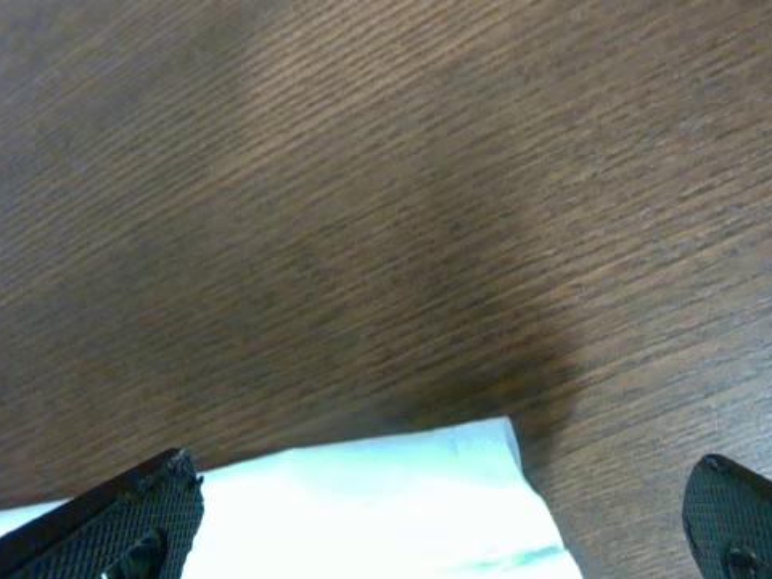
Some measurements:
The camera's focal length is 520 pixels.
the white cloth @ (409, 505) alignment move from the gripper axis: 0.9 cm to the left / 4.0 cm down
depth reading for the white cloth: 14.0 cm
